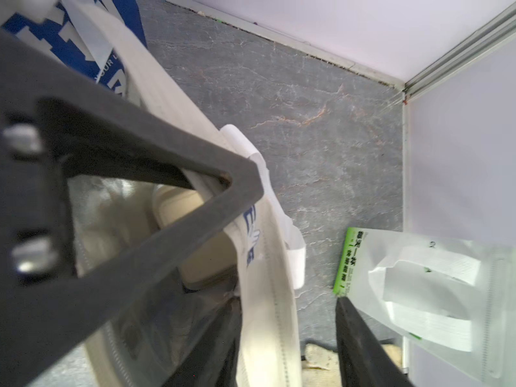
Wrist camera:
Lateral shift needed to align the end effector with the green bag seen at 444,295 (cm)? 17.7cm to the right
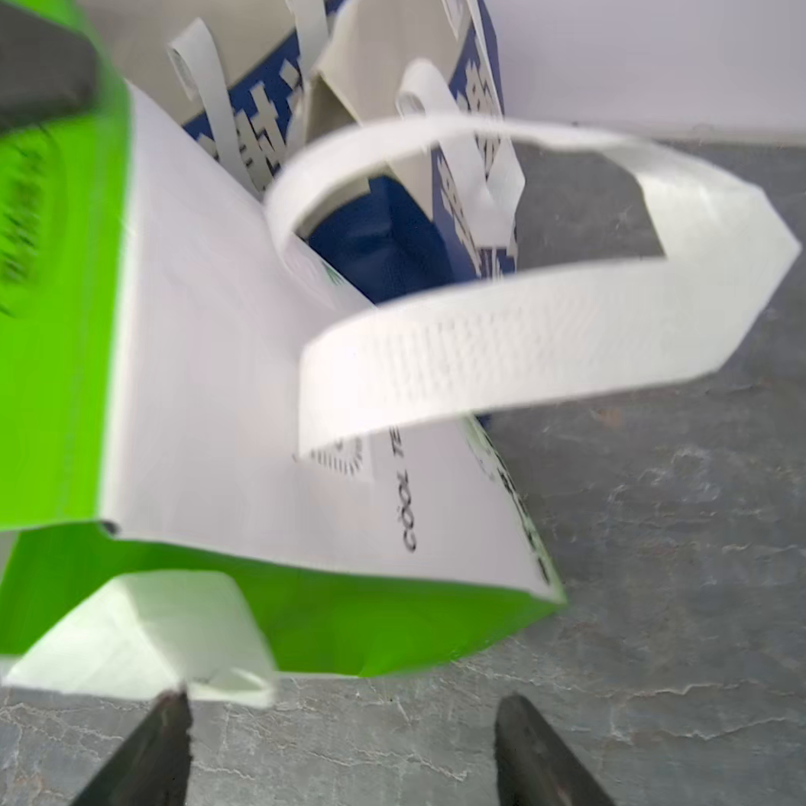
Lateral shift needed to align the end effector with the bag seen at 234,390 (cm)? 2.3cm to the left
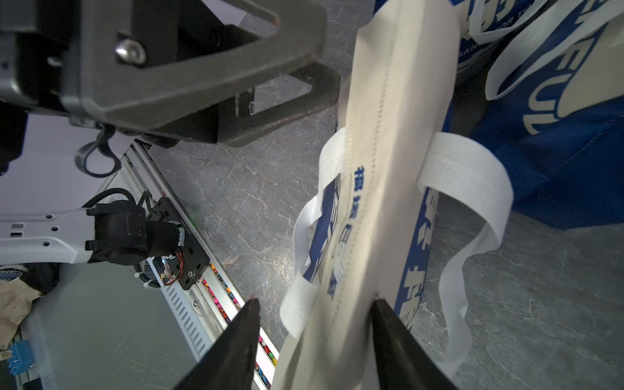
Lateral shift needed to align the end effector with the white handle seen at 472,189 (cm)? 6.5cm to the right
